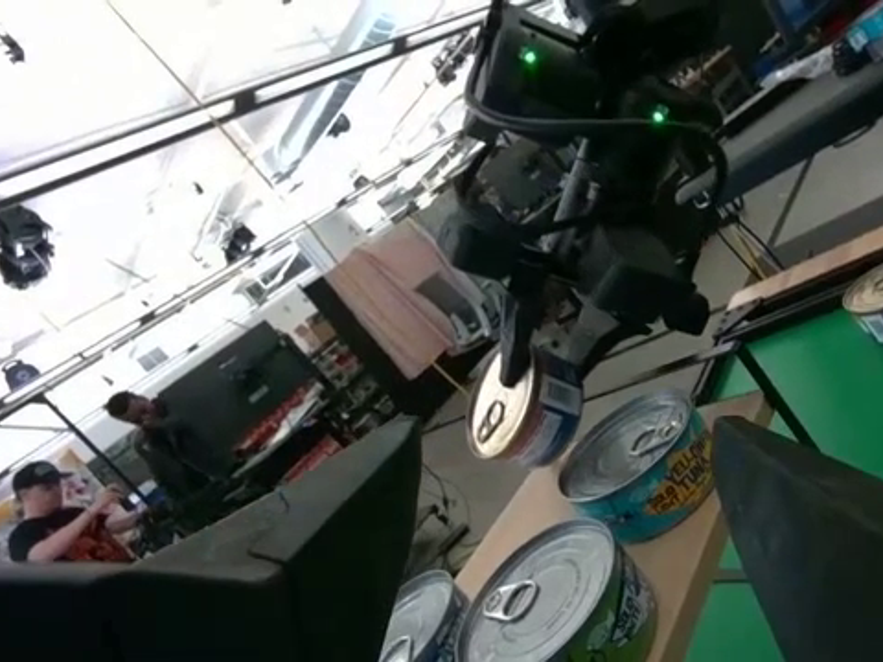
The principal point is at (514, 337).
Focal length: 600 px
1. Give the gold lid's coordinates in the camera frame, in centimetres, with axes x right, y down, z forward.
-0.6, 5.5, 38.2
